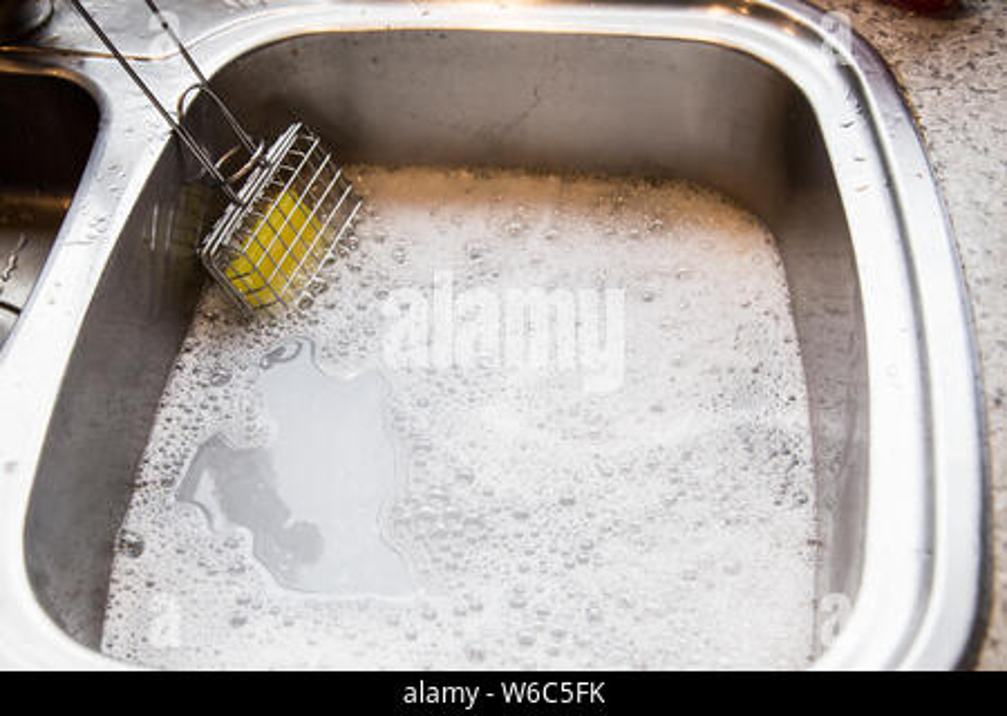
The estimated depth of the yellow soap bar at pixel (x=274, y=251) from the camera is 27.0 inches.
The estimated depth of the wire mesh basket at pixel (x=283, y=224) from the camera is 27.1 inches.
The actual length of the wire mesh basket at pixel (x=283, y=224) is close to 3.6 inches.
